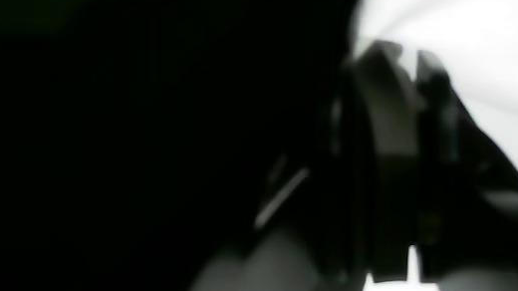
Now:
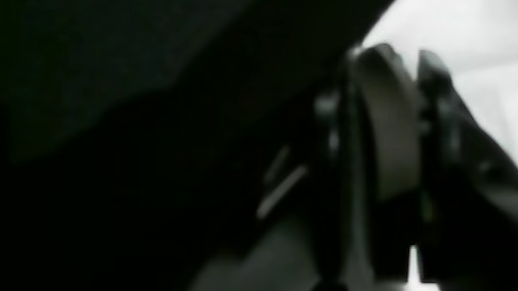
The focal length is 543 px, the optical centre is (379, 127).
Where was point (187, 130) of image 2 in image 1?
[226, 42]
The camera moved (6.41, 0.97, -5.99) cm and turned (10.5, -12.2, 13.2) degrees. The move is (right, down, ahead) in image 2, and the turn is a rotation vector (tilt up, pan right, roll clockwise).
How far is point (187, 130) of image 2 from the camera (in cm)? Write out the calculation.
Match in image 1: (226, 42)
Lens distortion: small
Corrected for the turn = (226, 42) rotated by (-10.5, 12.2, -13.2) degrees = (342, 165)
Parallax in x = 342 - 187 = 155 px
Pixels from centre = 342 - 379 = -37 px
Depth = (focal length × move right - pixels from centre × move ahead) / parallax = (543 × 6.41 - (-37) × (-5.99)) / 155 = (3480.63 - 221.63) / 155 = 3259 / 155 = 21.0 cm
